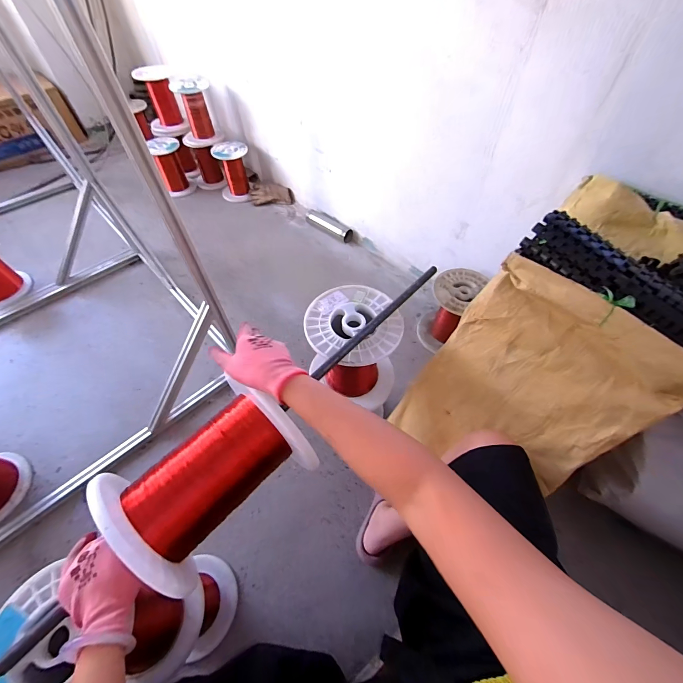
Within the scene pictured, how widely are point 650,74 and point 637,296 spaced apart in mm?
486

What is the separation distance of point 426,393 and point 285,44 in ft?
4.200

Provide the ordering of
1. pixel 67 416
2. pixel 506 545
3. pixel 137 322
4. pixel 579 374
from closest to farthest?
pixel 506 545 < pixel 579 374 < pixel 67 416 < pixel 137 322

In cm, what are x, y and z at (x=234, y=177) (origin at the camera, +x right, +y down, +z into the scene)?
(-52.5, -80.1, 158.3)

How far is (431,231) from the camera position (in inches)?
45.32

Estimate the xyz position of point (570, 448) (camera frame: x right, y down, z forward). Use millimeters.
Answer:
(384, 179, 543)

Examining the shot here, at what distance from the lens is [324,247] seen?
4.553ft

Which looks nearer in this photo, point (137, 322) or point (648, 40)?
point (648, 40)

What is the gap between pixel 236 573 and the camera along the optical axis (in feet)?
2.512

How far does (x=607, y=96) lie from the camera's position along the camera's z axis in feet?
2.144

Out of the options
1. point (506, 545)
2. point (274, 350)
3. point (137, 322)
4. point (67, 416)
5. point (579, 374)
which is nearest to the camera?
point (506, 545)

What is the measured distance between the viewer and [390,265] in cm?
136.6

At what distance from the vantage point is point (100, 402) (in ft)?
3.450

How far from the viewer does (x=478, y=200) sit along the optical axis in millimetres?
954

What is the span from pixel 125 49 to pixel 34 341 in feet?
5.892

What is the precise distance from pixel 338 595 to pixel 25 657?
57.8 cm

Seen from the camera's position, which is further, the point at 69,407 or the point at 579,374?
the point at 69,407

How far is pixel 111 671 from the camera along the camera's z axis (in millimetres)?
334

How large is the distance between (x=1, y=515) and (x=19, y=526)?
7.4 centimetres

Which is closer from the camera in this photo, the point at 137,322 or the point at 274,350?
the point at 274,350

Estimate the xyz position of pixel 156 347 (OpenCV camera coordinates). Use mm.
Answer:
(-667, 23, 1170)

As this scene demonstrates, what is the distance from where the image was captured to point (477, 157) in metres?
0.897

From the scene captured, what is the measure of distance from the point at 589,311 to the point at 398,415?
40.9 cm
